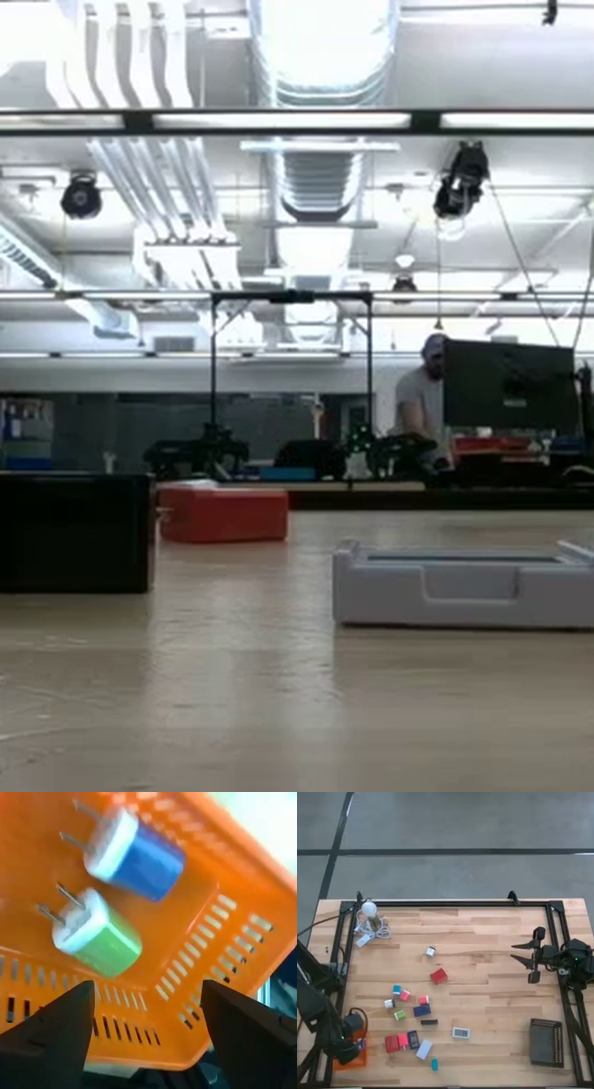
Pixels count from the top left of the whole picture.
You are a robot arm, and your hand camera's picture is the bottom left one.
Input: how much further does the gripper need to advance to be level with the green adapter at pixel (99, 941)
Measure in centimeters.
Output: 2.1
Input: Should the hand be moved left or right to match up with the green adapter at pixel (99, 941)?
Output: left
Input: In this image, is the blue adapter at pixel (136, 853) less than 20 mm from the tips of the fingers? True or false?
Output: false
